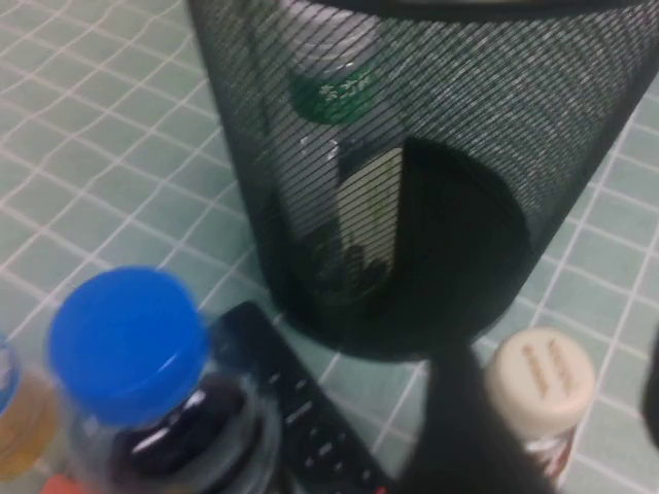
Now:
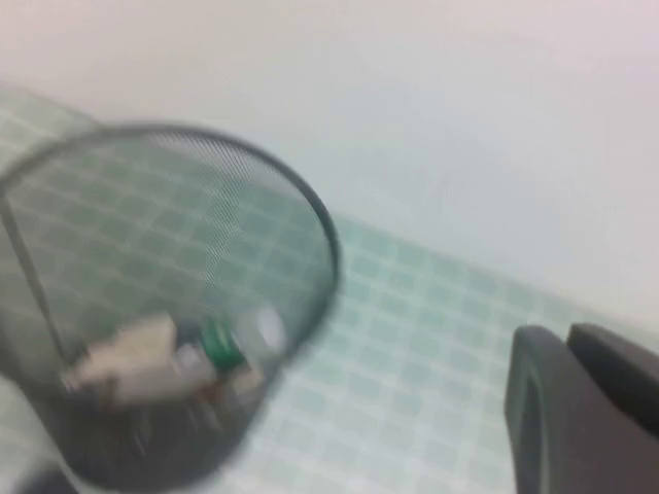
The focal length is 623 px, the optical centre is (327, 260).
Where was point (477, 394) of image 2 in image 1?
out of view
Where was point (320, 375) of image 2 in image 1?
[645, 245]
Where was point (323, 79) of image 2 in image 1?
out of view
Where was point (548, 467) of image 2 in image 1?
on the gripper
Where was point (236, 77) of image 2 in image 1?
out of view
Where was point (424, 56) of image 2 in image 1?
out of view
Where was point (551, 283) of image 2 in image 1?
out of view
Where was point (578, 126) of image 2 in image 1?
out of view
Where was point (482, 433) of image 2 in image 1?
out of view
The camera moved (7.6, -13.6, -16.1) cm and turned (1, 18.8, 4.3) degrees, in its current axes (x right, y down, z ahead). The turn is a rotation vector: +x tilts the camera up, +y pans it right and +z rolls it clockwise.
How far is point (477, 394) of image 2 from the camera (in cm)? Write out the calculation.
In image 1: out of view, so can't triangulate
Depth ~ 67.9 cm
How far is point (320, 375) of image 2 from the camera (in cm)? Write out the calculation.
In image 1: (645, 245)
Lens distortion: small
Corrected for the turn = (645, 245) rotated by (-1, -18.8, -4.3) degrees = (416, 243)
Parallax in y = 243 - 375 = -132 px
Pixels from centre = 243 - 260 = -17 px
Depth = (focal length * move down - pixels from centre * move ahead) / parallax = (623 * (-13.6) - (-17) * (-16.1)) / (-132) = (-8472.8 - 273.7) / (-132) = -8746.5 / (-132) = 66.3 cm
